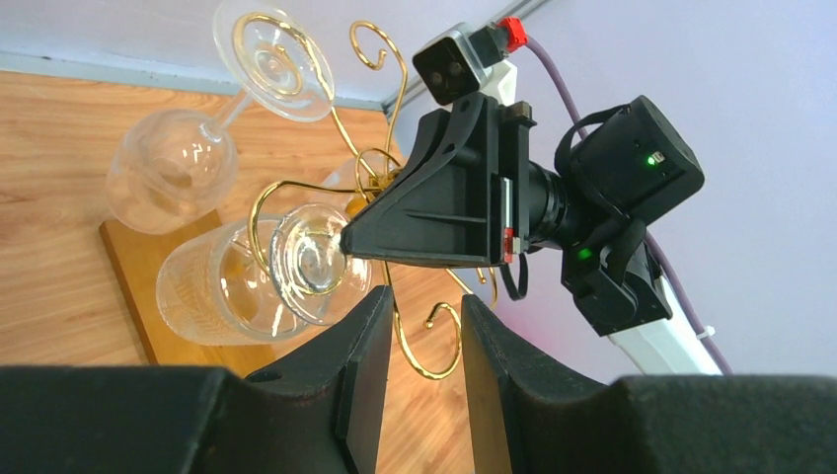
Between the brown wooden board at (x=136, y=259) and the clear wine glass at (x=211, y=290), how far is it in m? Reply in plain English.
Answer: Straight-line distance, the clear wine glass at (x=211, y=290) to the brown wooden board at (x=136, y=259): 0.307 meters.
